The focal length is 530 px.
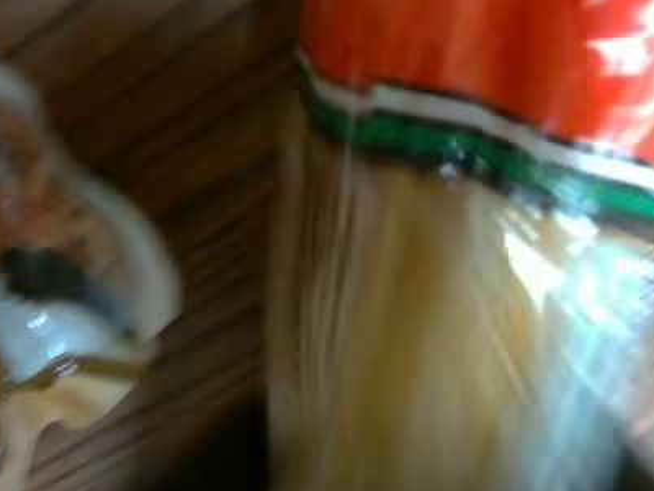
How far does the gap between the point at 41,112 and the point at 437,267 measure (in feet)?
0.254

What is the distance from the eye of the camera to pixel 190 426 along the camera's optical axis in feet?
0.458

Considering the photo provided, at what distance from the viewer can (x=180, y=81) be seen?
0.338 feet

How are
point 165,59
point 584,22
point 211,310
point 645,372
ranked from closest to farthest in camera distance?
point 584,22 → point 165,59 → point 211,310 → point 645,372

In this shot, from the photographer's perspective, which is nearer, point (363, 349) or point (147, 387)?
point (363, 349)

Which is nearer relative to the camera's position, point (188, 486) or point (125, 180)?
point (188, 486)

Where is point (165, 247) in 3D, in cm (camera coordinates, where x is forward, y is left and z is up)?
(11.7, 3.3, 0.0)

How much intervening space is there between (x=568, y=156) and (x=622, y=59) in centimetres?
1.4

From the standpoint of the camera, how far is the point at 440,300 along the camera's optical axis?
6.7cm

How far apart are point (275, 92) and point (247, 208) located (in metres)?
0.025

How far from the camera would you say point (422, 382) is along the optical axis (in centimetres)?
6.7

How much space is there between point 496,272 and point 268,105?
61 mm

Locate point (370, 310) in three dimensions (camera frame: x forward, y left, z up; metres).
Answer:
(0.071, -0.006, -0.009)

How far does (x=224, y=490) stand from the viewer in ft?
0.215

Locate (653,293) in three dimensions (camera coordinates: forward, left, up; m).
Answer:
(0.153, -0.102, -0.015)

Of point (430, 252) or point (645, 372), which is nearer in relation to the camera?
point (430, 252)

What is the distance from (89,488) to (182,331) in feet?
0.166

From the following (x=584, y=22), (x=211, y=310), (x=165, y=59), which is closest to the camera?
(x=584, y=22)

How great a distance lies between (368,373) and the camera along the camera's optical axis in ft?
0.232

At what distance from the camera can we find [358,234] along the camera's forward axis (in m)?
0.073

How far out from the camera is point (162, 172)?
110 mm

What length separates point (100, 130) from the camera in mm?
105

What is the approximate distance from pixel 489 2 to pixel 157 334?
98 millimetres
